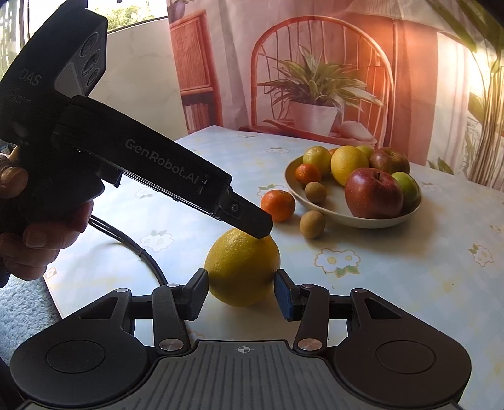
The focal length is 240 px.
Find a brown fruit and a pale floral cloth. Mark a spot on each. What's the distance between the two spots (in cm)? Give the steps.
Brown fruit: at (312, 224), depth: about 22.9 cm
Pale floral cloth: at (438, 265), depth: about 18.0 cm
Gap in the image plane: about 14.3 cm
Depth gap = 22.9 - 18.0 = 4.9 cm
Distance = sqrt(gap in the image plane^2 + depth gap^2) = sqrt(14.3^2 + 4.9^2) = 15.1 cm
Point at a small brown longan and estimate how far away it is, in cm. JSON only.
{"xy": [315, 192], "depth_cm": 27.5}
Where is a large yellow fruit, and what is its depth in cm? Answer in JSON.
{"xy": [242, 264], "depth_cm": 13.0}
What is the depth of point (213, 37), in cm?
57.2
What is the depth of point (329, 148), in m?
0.453
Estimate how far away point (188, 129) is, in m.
0.874
